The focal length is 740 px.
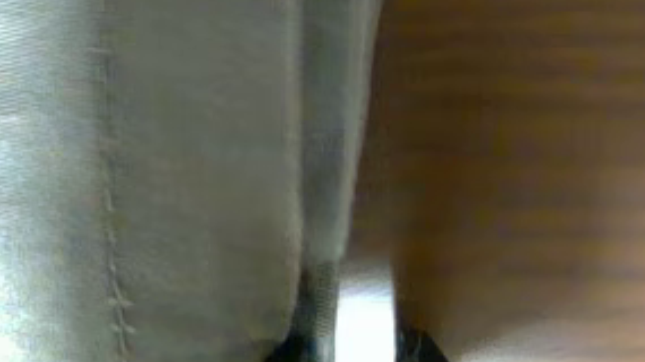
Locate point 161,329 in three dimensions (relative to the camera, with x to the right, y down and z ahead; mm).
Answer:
(-20, 19, 96)

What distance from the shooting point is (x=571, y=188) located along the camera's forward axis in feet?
0.289

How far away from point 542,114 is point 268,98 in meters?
0.032

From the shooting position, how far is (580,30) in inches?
3.18

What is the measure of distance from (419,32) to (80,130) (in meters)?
0.041

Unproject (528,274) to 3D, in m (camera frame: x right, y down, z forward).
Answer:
(0.026, 0.012, 0.092)

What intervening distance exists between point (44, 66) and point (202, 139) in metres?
0.020

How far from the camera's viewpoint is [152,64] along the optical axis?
0.083m

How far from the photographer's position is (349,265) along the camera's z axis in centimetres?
9.3

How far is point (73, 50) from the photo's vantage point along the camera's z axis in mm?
83

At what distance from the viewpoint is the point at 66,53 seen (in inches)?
3.27

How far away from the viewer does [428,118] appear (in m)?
0.086

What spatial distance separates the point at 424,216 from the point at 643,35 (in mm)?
33

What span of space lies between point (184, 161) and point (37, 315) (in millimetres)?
29

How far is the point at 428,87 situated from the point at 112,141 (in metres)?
0.038

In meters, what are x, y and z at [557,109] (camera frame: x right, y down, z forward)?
(0.027, -0.008, 0.084)

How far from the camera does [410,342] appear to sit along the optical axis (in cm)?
9.3

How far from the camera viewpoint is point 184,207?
0.090 metres
